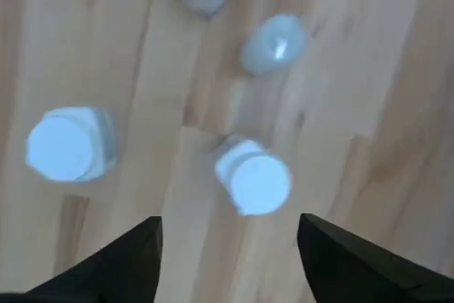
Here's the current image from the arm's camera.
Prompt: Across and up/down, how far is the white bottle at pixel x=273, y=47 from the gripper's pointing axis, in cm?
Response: right 3.6 cm / up 6.3 cm

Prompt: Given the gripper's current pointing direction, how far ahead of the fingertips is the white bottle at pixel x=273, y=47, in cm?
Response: about 12.7 cm

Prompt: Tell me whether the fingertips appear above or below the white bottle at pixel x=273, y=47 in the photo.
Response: below

